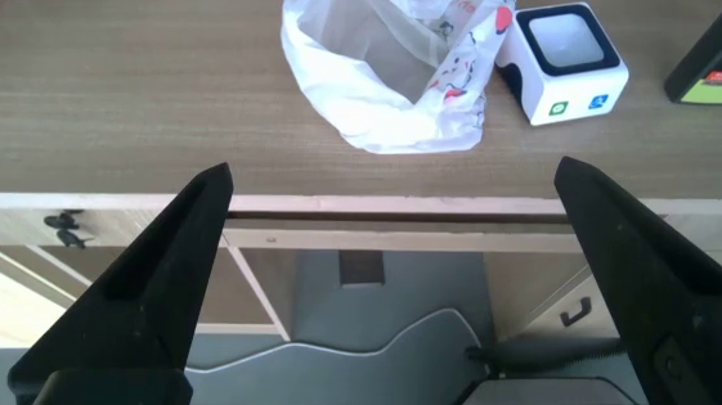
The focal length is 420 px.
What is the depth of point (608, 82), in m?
0.42
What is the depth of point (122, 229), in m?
0.49
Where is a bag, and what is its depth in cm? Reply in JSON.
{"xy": [399, 17], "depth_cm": 52.5}
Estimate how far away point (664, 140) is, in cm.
44.3
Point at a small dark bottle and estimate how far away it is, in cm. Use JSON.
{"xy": [720, 68], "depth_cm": 42.1}
